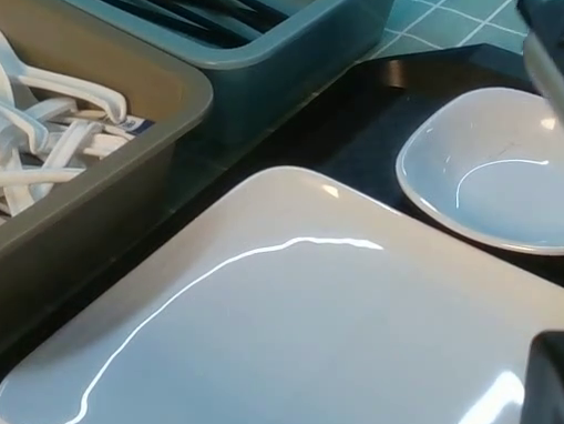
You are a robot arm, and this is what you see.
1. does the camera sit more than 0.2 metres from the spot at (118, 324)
Yes
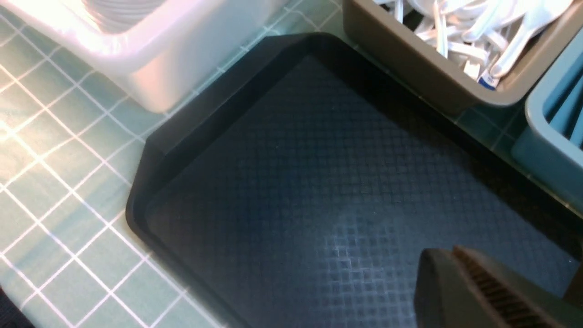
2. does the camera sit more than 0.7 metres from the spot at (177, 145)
No
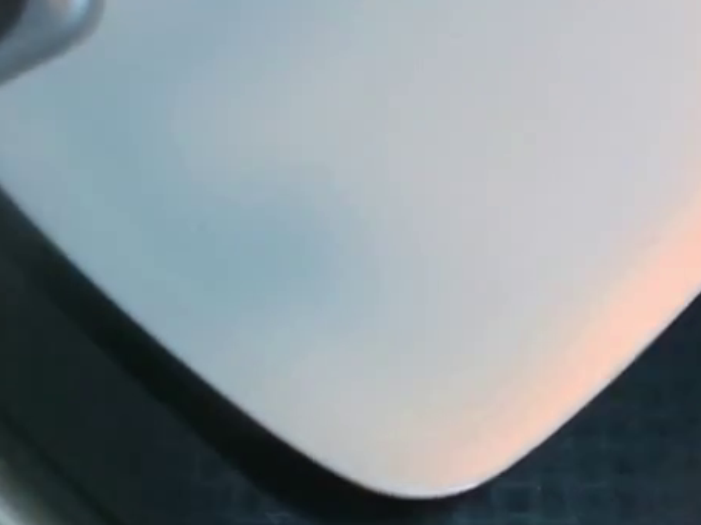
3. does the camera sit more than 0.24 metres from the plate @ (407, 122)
Yes
